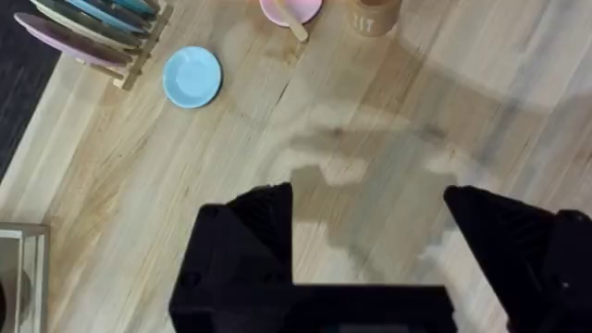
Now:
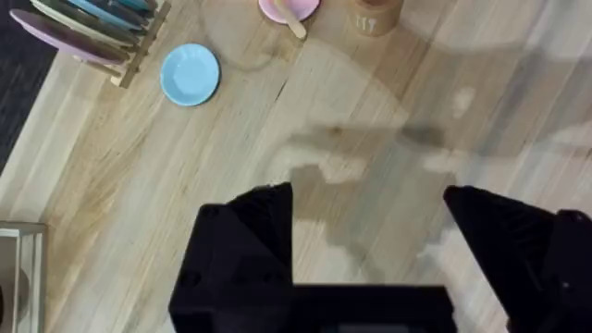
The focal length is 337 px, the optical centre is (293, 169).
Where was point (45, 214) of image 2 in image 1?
[48, 215]
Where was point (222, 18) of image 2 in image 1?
[224, 20]
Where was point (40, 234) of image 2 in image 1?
[42, 236]
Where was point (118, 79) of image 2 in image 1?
[121, 81]
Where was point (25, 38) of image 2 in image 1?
[28, 40]
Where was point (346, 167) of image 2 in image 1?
[347, 169]
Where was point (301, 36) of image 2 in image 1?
[302, 39]
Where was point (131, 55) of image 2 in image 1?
[134, 57]
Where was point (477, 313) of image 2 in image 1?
[479, 313]
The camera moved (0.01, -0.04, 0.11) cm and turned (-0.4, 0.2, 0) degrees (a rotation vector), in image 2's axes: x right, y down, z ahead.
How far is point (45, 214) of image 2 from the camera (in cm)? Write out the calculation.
Same point in image 1: (48, 215)
Lens distortion: small
Without the rotation = (48, 215) rotated by (0.4, -0.2, 0) degrees = (46, 213)
Disparity in x = 46 − 45 = 1 px, too small to triangulate
Depth ≈ 46.6 cm
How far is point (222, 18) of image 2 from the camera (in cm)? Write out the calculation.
Same point in image 1: (224, 20)
Lens distortion: small
Without the rotation = (224, 20) rotated by (0.4, -0.2, 0) degrees = (223, 17)
Disparity in x = 223 − 222 = 1 px, too small to triangulate
Depth ≈ 43.1 cm
